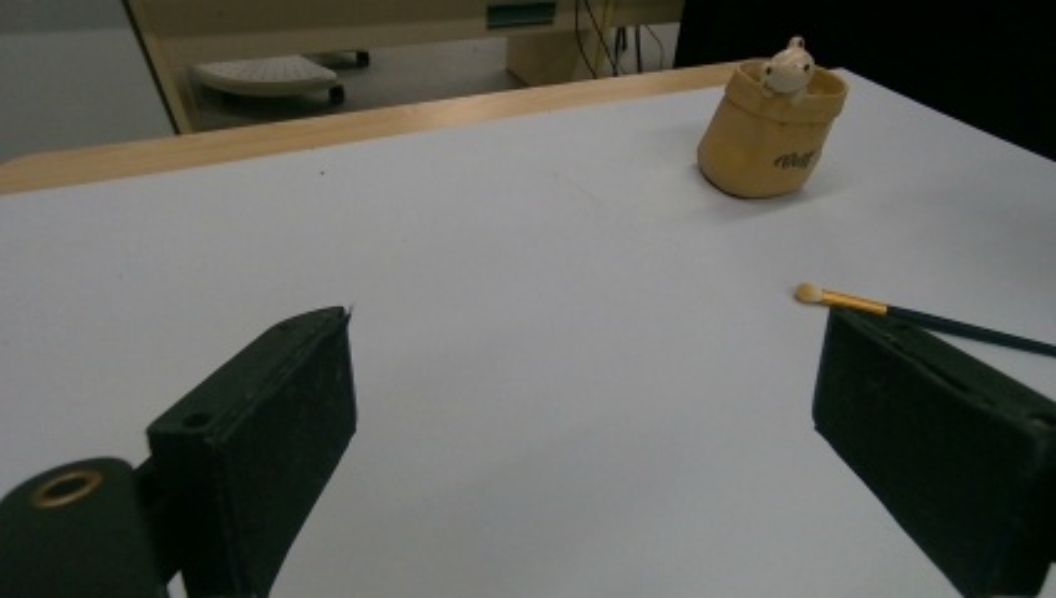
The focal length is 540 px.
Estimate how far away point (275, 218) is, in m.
0.33
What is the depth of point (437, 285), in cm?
30.0
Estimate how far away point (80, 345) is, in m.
0.25
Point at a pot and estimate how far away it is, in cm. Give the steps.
Pixel: (770, 133)
Edge pixels: (738, 196), (805, 51)
Size in pixels = √((805 − 738)² + (196 − 51)²) = 160 px
Actual size ≈ 9.9 cm
Depth = focal length × actual size ÷ size in pixels = 540 × 9.9 ÷ 160 = 33.4 cm
